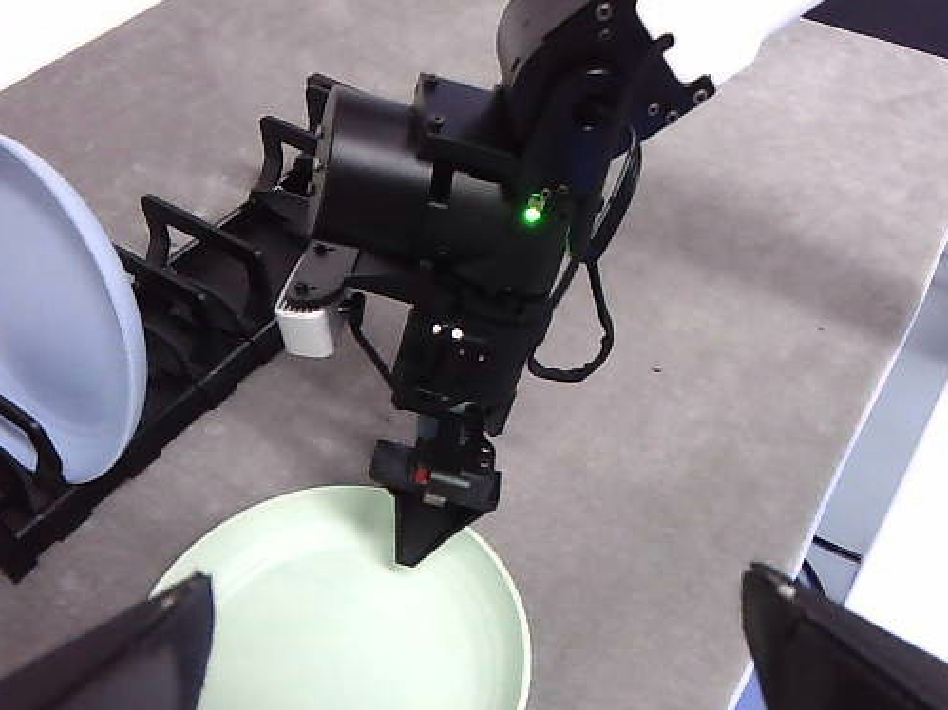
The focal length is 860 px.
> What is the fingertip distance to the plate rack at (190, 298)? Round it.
Approx. 17 in.
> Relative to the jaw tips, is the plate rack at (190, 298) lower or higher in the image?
Higher.
